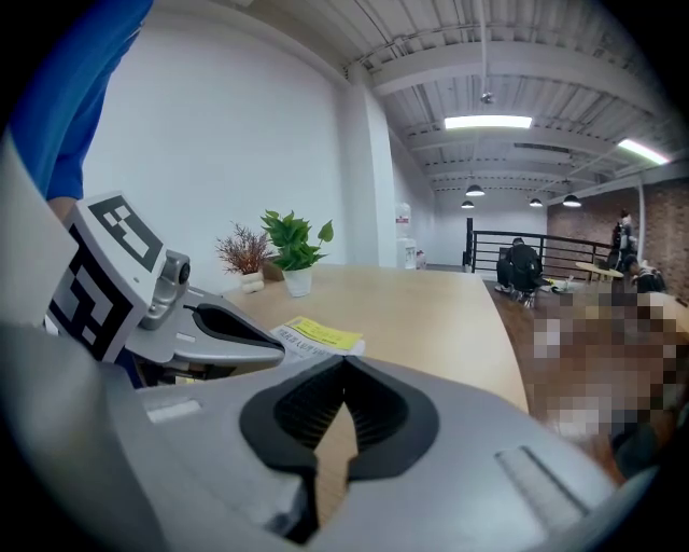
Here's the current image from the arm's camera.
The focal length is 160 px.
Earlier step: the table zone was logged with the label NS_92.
Question: From point (248,139), how far is point (275,342)? Use millimeters. Reply in plain English.
Answer: Measured point to point, point (248,139) and point (275,342) are 1071 mm apart.

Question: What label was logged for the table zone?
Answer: The table zone was logged with the label NS_92.

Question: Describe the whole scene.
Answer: A grey gripper with black fingertips is held over a light wooden table with two potted plants and some printed papers on it. Another gripper-like device with black-and-white square markers is at the left, beside someone in a blue sleeve. Behind the table is a large indoor space with white walls, hanging lamps, a black railing and people in the background.

Question: What is the depth separation between point (301,185) and point (341,206), the farther of the two? Use millimeters. Reply in plain English.
Answer: Relative to point (301,185), point (341,206) is further back by 377 mm.

Question: How far is point (367,244) from where the picture was taken? Use millimeters. Reply in plain English.
Answer: In this image, the depth of point (367,244) is roughly 1507 mm.

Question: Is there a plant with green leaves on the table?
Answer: Yes, a plant with green leaves stands on the table in a white pot.

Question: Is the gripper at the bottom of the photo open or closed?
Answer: Slightly open

Question: What is the depth value of the spot at (315,336)? Use millimeters. Reply in plain English.
Answer: Relative to the camera, the spot at (315,336) sits at a depth of 294 mm.

